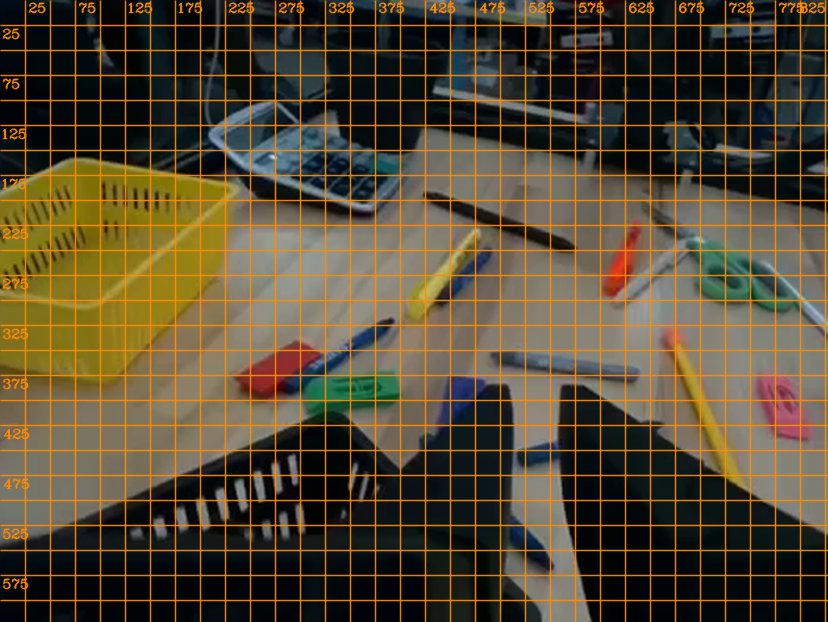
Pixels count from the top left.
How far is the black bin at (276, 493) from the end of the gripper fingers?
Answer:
Distance is 165 millimeters.
